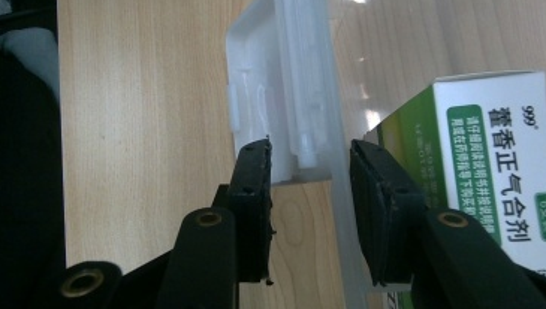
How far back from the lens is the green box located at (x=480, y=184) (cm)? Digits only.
7.8
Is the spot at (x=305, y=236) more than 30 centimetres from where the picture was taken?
no
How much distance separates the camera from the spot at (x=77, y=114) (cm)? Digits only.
19.7
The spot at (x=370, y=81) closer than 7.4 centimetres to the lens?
no
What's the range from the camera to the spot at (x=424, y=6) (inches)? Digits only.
7.1
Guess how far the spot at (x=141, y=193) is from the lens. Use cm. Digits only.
18.9
